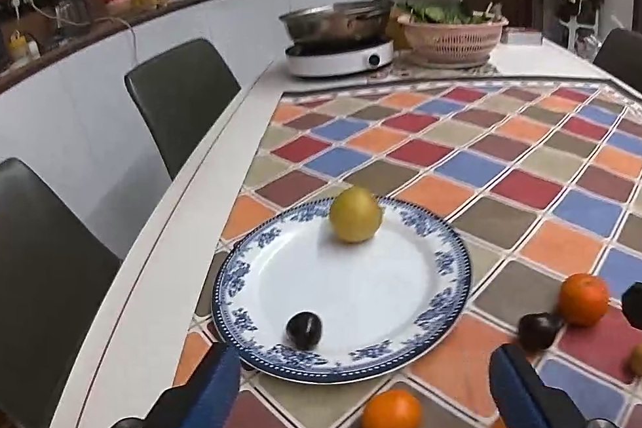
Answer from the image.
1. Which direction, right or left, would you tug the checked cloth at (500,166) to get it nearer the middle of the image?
left
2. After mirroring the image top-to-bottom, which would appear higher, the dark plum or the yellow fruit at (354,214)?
the dark plum
